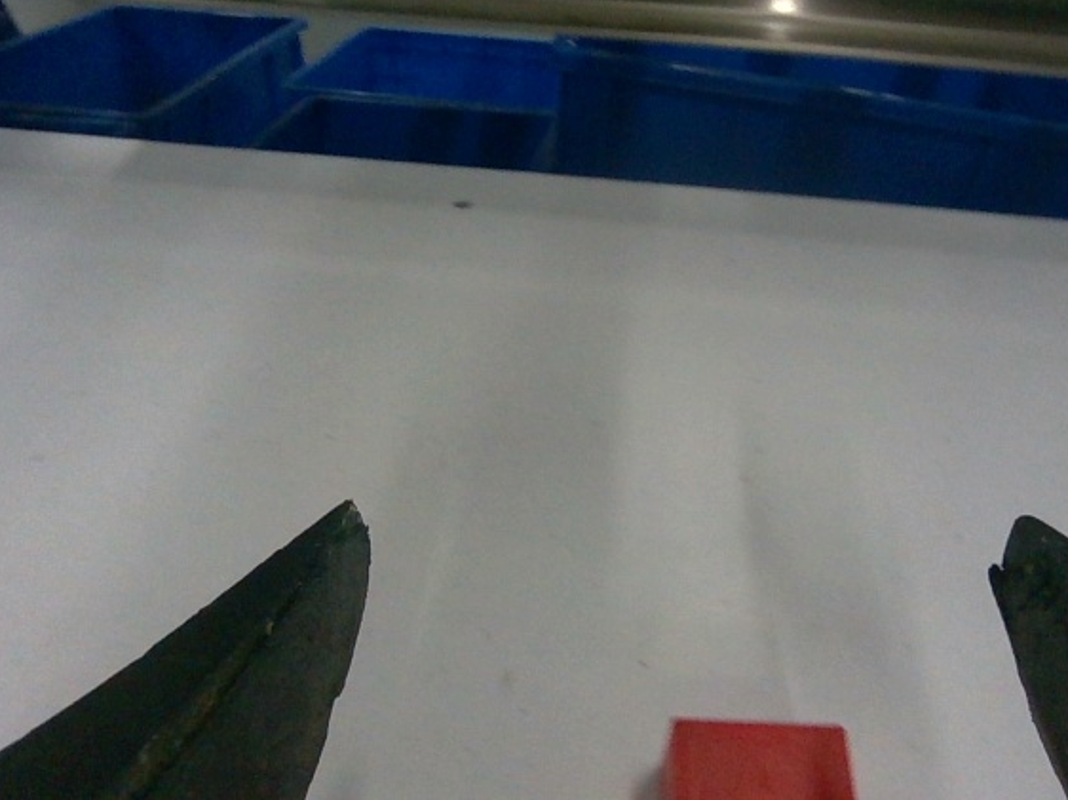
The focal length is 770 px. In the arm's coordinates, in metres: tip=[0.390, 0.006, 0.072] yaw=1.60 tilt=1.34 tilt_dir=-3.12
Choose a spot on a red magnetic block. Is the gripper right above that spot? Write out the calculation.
Red magnetic block: at (757, 759)
Where the gripper would land: (658, 724)
Offset right in the image ≈ 0.018 m
Offset up in the image ≈ -0.006 m
Image right, in the arm's axes = (cos(yaw), sin(yaw)) = (cos(1.60), sin(1.60)) = (-0.029, 1.000)
Image up, in the arm's axes = (-sin(yaw), cos(yaw)) = (-1.000, -0.029)
Move = offset right × image right + offset up × image up = 0.018 × (-0.029, 1.000) + (-0.006) × (-1.000, -0.029) = (0.005, 0.018) m
Target = tip + move = (0.390, 0.006) + (0.005, 0.018) = (0.395, 0.024) m
Distance to move = √(0.005² + 0.018²) = 0.019 m
Lined up (within 0.02 m)? 0.019 < 0.02, so yes
